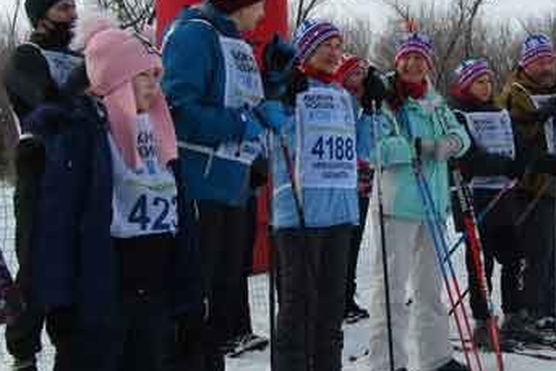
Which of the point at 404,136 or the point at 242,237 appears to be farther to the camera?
the point at 404,136

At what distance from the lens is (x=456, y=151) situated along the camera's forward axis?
5.20m

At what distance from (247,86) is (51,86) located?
3.57 ft

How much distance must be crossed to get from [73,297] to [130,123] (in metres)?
0.58

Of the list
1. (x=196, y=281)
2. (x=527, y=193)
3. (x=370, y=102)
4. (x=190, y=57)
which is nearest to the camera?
(x=196, y=281)

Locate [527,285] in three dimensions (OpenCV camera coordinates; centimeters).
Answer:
(162, 65, 587)

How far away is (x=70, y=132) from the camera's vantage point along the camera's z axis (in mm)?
2924

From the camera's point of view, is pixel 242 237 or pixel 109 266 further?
pixel 242 237

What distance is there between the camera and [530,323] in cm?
580

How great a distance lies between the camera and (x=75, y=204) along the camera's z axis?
2.87 metres

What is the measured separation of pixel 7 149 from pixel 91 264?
22200 millimetres

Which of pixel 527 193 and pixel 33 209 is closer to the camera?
pixel 33 209

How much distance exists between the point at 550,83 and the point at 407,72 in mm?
1589

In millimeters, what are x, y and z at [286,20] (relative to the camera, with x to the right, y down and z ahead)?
(75, -1482, 8239)

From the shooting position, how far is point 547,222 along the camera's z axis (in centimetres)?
585

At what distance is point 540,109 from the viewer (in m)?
6.10

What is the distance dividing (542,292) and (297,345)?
2220mm

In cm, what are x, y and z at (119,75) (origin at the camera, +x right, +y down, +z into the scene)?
(-51, -36, 302)

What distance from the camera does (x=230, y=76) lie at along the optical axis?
13.1 ft

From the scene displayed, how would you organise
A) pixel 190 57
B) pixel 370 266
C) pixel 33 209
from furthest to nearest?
pixel 370 266, pixel 190 57, pixel 33 209

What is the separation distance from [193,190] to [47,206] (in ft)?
3.71

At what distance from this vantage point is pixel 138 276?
3085mm

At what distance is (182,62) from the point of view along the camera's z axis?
387 cm
